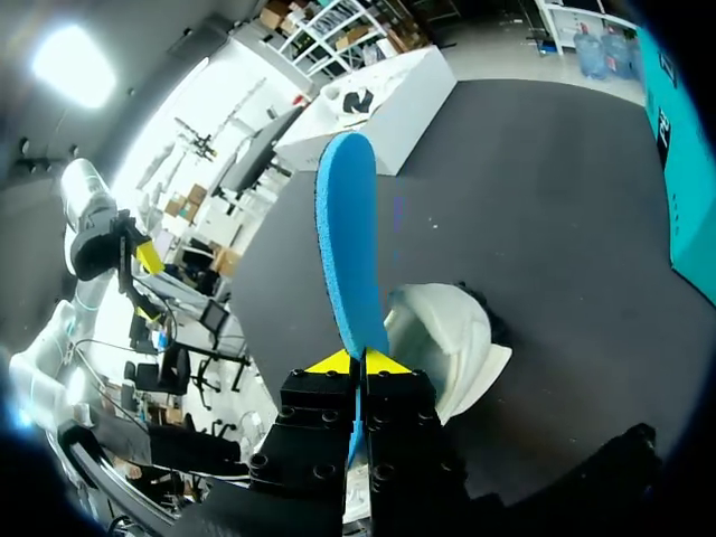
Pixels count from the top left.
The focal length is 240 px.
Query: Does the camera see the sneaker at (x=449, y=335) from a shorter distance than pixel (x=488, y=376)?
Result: Yes
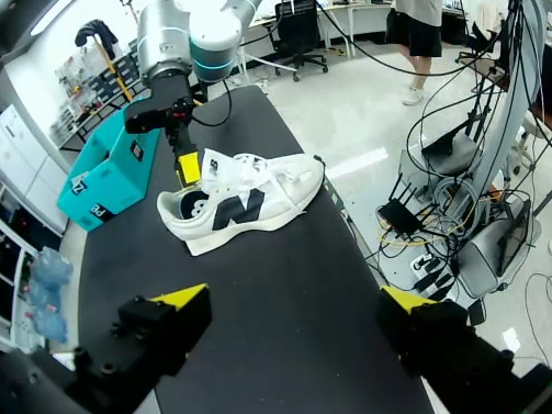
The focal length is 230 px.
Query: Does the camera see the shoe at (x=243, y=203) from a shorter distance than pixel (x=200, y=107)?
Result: Yes
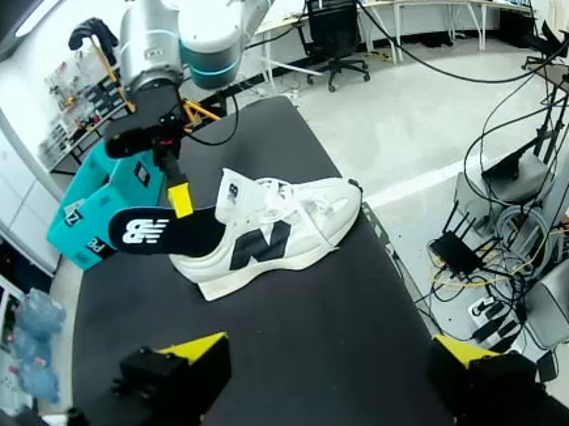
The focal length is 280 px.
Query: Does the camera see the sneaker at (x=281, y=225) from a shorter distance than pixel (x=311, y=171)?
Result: Yes
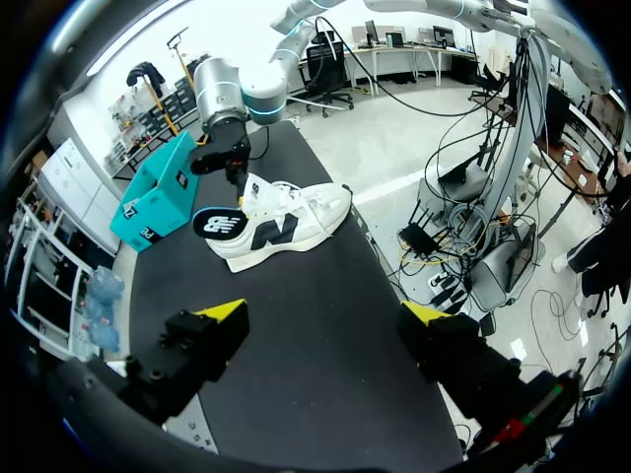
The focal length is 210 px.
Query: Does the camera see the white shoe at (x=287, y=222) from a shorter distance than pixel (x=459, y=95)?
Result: Yes
